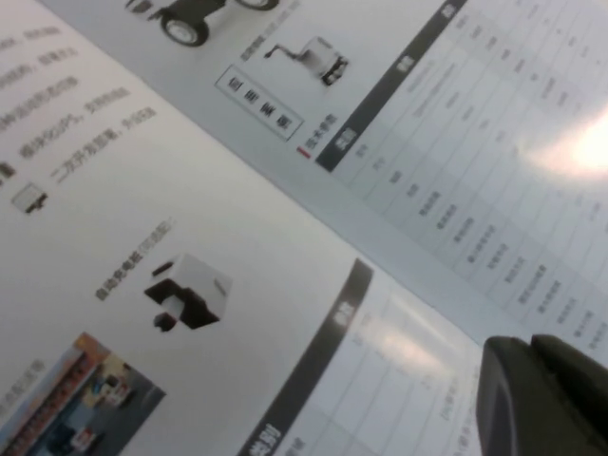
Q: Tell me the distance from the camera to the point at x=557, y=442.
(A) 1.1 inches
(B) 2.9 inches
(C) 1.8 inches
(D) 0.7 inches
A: B
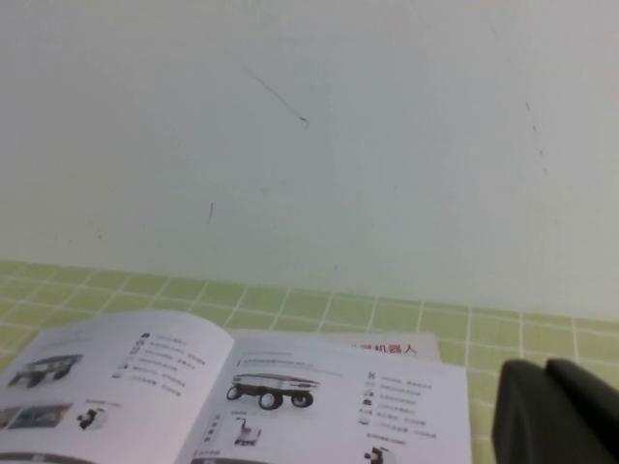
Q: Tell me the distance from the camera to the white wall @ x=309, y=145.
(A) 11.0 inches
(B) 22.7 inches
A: B
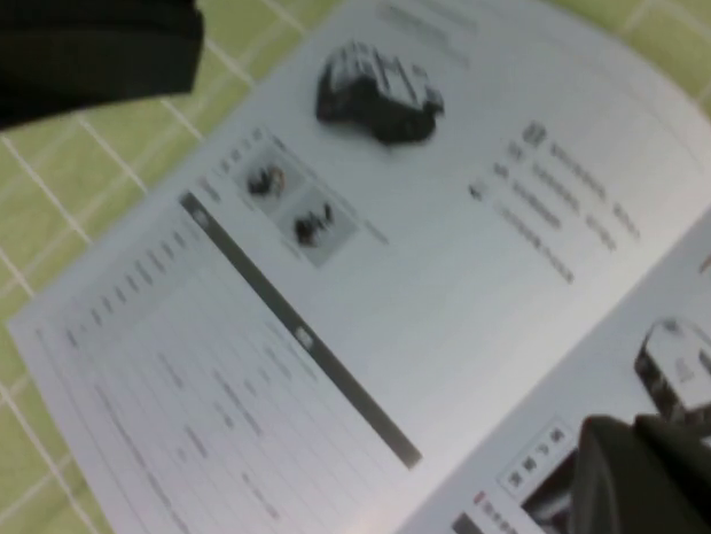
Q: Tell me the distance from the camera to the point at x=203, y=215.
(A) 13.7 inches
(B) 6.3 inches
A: A
